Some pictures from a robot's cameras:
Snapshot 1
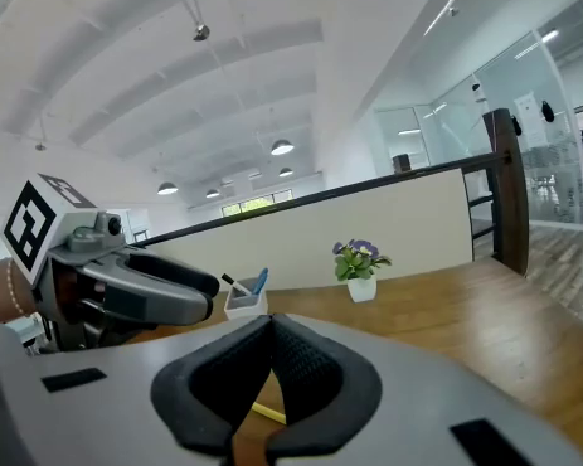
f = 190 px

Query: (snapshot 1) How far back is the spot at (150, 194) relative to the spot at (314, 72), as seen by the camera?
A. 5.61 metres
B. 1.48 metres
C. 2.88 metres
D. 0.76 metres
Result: B. 1.48 metres
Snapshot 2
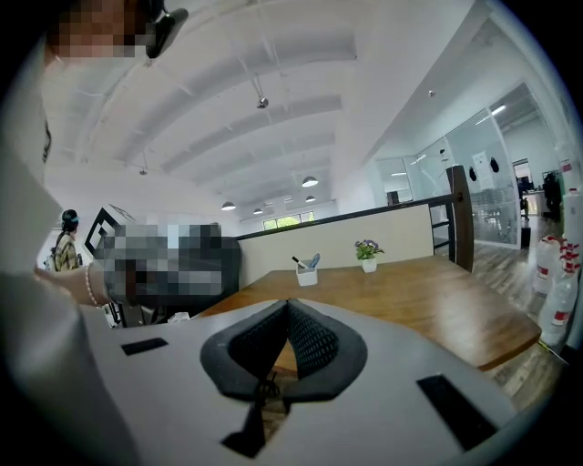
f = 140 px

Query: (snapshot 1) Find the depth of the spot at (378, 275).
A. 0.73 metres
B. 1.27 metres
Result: A. 0.73 metres
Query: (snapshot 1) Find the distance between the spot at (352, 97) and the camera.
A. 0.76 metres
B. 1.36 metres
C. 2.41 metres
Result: C. 2.41 metres
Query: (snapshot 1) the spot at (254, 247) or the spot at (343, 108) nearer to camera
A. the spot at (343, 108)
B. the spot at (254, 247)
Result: B. the spot at (254, 247)
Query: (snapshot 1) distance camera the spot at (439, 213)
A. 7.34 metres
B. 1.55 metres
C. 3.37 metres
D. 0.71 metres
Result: D. 0.71 metres
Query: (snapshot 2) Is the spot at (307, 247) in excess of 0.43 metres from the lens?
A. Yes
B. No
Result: A. Yes
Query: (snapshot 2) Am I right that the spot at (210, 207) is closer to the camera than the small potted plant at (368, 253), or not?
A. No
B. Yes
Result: A. No
